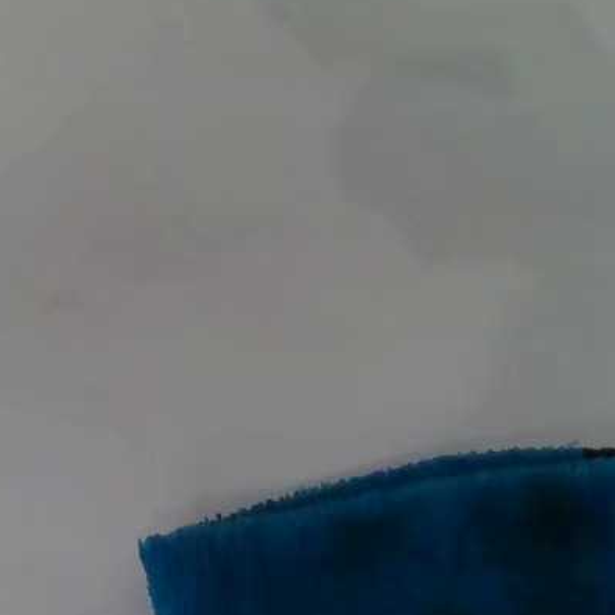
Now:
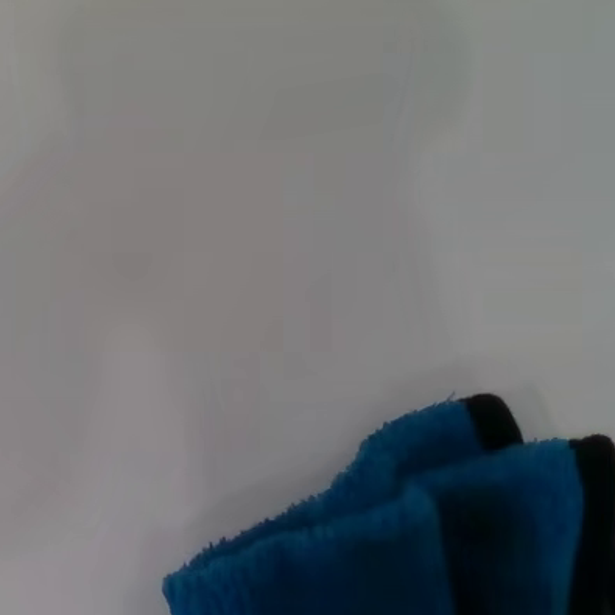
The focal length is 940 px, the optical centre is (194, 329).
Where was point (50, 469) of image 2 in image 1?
out of view
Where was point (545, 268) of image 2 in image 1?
out of view
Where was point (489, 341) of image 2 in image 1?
out of view
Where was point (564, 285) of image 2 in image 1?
out of view
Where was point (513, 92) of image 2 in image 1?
out of view
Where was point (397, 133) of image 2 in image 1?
out of view
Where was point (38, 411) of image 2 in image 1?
out of view
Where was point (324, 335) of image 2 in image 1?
out of view
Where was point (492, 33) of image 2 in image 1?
out of view
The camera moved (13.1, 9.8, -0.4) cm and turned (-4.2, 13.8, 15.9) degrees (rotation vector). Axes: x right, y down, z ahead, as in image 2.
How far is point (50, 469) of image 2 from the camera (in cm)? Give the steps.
Same point in image 1: out of view, so can't triangulate
Depth ≈ 21.1 cm
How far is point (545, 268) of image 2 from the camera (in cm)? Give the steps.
Same point in image 1: out of view, so can't triangulate
Depth ≈ 23.4 cm
